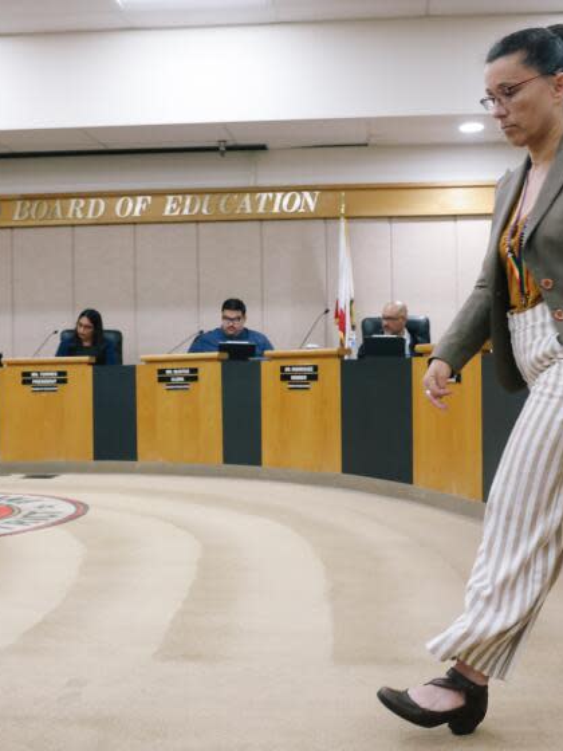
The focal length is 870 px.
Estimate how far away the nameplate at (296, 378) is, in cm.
606.2
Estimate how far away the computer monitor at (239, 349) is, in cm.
649.2
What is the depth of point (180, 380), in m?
6.62
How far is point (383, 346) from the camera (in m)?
5.66
